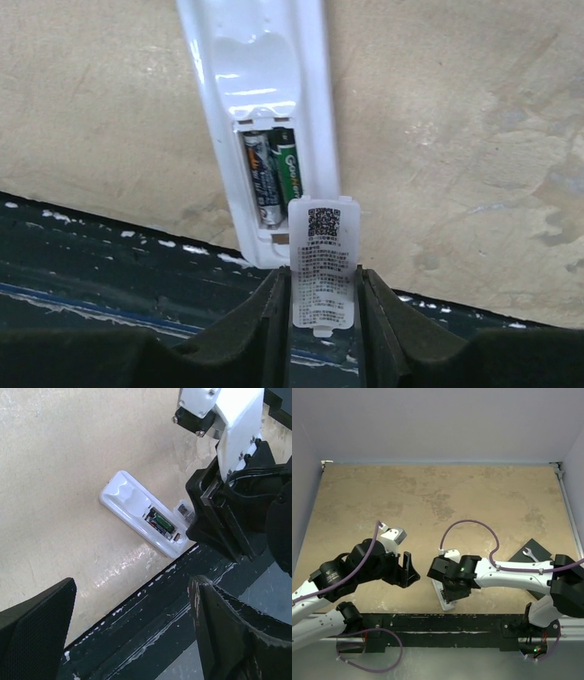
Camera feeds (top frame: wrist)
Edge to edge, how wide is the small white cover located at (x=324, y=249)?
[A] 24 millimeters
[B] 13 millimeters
[A] 24 millimeters
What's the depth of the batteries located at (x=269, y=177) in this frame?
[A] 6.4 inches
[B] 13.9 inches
[A] 6.4 inches
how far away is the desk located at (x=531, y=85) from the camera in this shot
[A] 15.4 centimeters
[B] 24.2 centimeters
[A] 15.4 centimeters
